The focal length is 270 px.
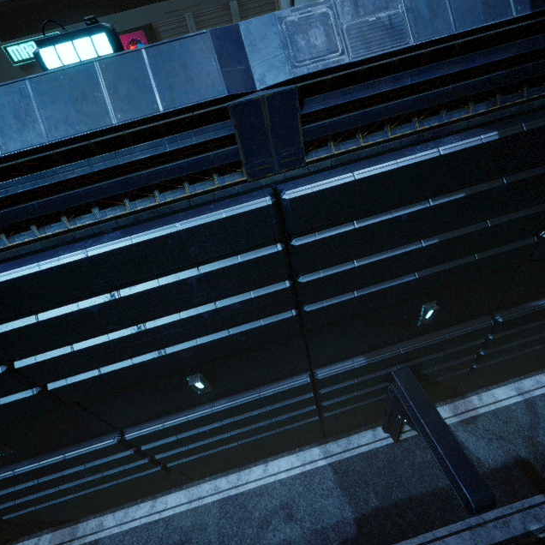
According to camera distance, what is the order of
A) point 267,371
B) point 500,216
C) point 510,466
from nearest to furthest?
point 500,216 → point 267,371 → point 510,466

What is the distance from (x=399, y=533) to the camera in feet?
31.7

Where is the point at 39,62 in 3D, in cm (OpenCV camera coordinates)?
(-372, -335, 437)

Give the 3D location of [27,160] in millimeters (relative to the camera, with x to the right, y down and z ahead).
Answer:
(-3462, -1583, 3866)

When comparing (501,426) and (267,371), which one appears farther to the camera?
(501,426)

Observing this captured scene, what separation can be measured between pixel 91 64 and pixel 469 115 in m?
5.93

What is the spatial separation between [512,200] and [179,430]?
10.4 meters

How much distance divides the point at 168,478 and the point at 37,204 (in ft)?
38.6

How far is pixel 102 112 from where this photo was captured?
3.78 metres

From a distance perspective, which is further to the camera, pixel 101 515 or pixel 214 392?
pixel 101 515

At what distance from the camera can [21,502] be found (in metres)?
9.17

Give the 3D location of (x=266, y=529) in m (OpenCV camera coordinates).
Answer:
(-0.22, 9.75, 10.42)

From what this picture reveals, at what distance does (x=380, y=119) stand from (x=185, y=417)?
8907 mm

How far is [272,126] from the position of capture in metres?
4.16

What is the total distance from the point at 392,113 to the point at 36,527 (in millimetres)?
18904

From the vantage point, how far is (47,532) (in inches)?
460

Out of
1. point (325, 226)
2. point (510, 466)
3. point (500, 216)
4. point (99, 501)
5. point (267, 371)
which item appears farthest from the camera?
point (99, 501)

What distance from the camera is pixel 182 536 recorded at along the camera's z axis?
35.3 feet

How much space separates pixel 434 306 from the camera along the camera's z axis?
7.43 m

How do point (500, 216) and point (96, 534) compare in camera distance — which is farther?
point (96, 534)

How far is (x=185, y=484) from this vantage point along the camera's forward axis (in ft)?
39.4

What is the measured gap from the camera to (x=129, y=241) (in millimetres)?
4367

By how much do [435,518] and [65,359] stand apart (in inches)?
509
